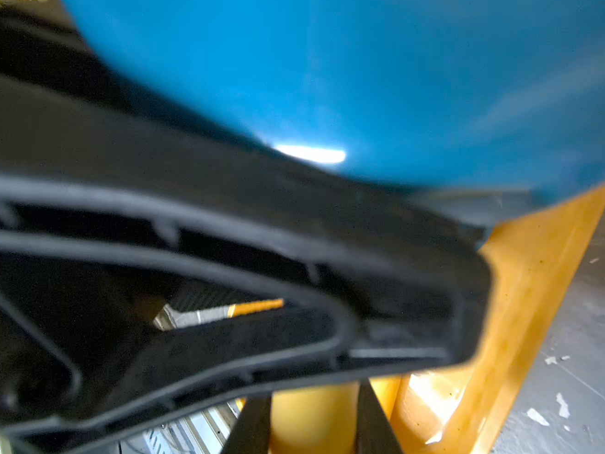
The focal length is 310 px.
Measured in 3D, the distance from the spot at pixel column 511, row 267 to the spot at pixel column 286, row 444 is 0.168 m.
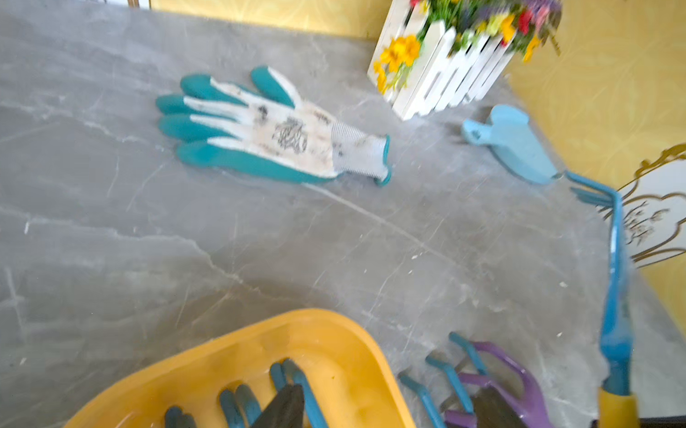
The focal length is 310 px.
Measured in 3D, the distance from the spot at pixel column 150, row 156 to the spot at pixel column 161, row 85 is 0.086 m.
